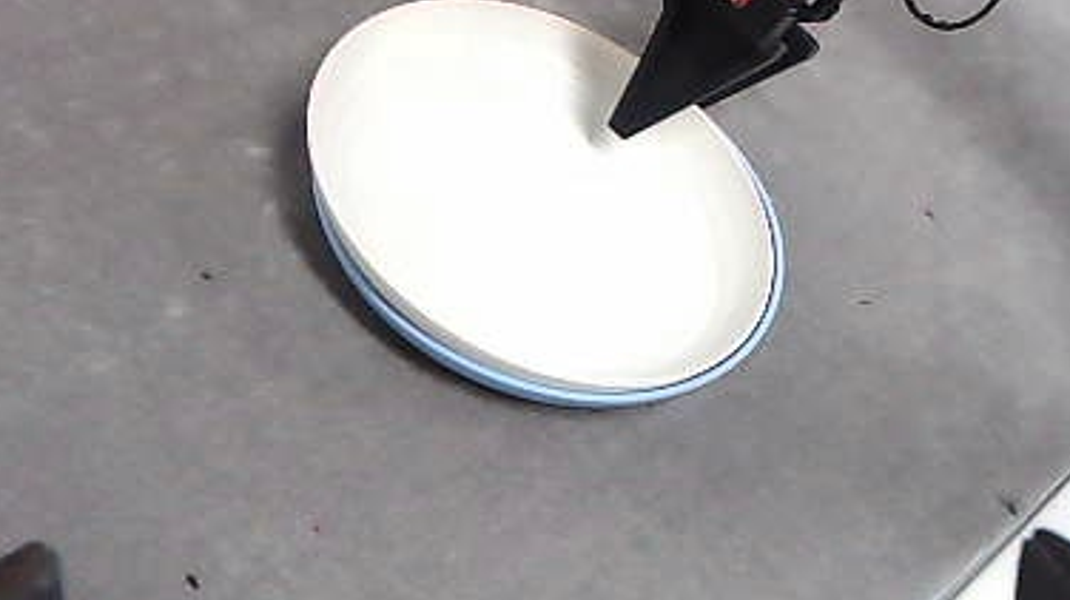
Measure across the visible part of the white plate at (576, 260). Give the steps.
Real span: about 20.2 cm
Edges: (337, 43), (732, 356)
Span in the image = sqrt((732 - 337)^2 + (356 - 43)^2) = 504 px
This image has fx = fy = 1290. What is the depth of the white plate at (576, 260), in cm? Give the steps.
Depth = focal length * real span / span in the image = 1290 * 20.2 / 504 = 51.7 cm
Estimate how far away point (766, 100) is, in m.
0.655
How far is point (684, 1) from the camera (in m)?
0.522
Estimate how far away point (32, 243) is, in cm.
46.8
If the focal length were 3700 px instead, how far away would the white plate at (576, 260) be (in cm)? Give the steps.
Depth = focal length * real span / span in the image = 3700 * 20.2 / 504 = 148.3 cm
